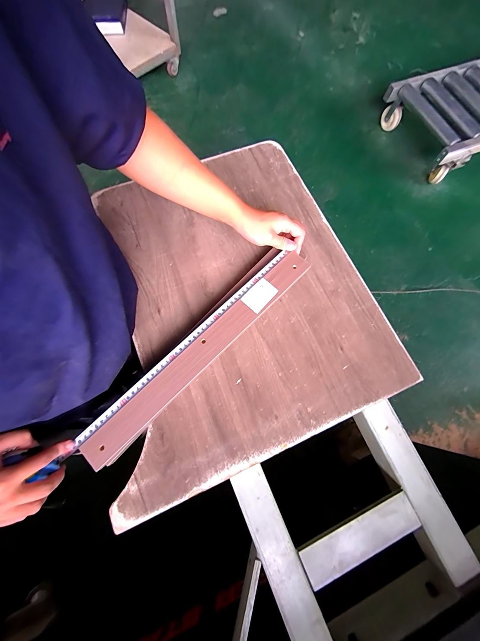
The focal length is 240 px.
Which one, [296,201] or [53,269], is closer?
[53,269]

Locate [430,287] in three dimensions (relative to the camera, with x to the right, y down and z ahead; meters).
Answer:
(1.180, -0.202, 1.496)

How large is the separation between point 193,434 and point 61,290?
12.41 inches

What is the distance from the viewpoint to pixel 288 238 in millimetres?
466

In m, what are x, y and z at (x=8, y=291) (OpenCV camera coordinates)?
(-0.190, -0.024, 0.198)

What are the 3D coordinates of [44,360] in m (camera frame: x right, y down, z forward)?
(-0.215, 0.044, 0.266)

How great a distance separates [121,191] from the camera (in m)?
0.560

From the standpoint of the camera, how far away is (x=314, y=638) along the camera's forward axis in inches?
14.92

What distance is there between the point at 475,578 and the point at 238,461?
46.0 cm

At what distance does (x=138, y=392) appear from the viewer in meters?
0.389

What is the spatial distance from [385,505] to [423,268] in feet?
5.220

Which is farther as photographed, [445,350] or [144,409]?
[445,350]

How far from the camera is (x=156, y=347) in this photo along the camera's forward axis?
1.528 ft

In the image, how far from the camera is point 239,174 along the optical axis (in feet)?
1.952

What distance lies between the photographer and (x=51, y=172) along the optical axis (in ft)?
0.677

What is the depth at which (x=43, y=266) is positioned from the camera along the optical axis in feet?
0.695

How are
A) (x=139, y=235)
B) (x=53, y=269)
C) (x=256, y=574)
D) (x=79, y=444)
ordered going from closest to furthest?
(x=53, y=269)
(x=79, y=444)
(x=256, y=574)
(x=139, y=235)

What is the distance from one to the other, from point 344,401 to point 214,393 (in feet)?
0.799

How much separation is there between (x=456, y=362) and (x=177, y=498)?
1668 millimetres

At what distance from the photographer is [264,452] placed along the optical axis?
423mm

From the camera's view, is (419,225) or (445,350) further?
(419,225)

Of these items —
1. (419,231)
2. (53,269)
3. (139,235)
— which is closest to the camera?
(53,269)

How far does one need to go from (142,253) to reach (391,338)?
54.6 cm
